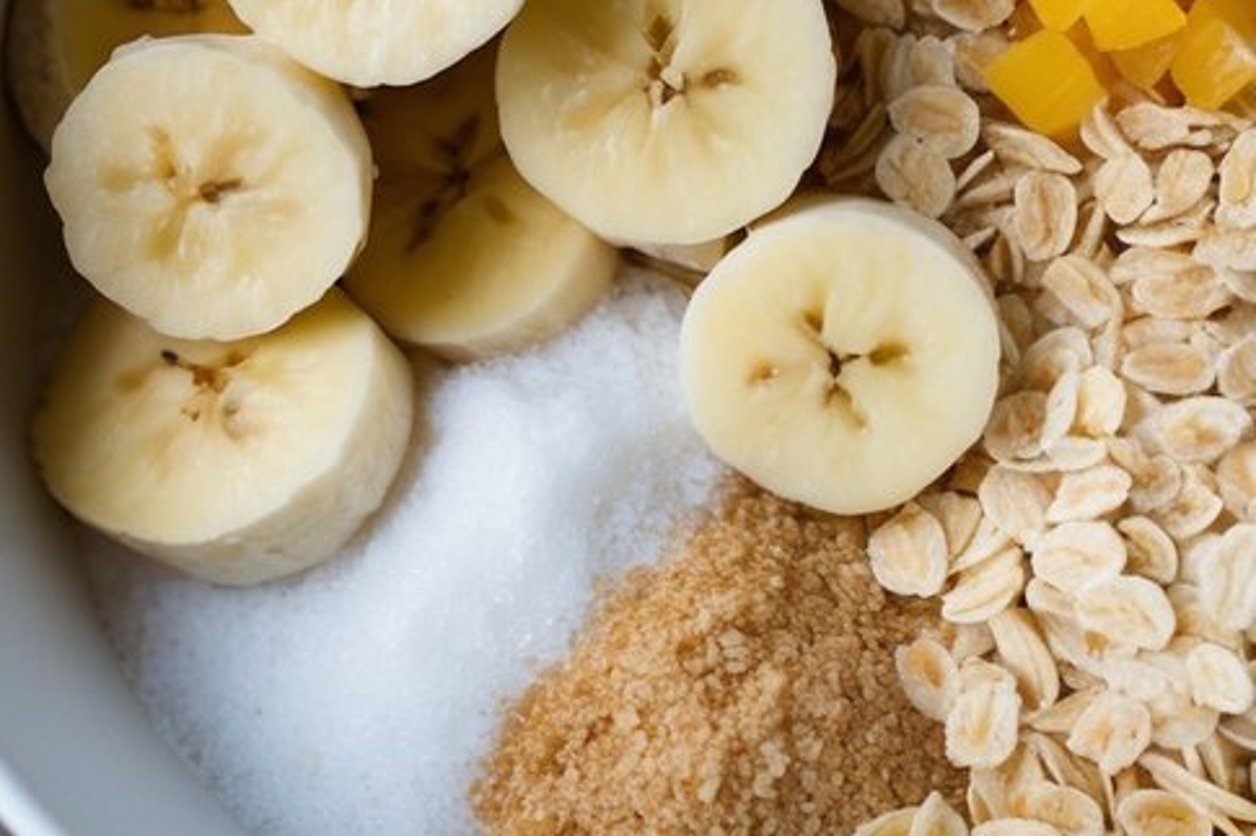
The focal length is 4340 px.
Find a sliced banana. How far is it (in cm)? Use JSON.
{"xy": [226, 438], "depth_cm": 44.7}
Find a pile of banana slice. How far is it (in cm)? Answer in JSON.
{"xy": [459, 89], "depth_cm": 46.7}
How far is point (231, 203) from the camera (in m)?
0.444
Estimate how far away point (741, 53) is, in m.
0.448
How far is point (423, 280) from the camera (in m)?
0.461
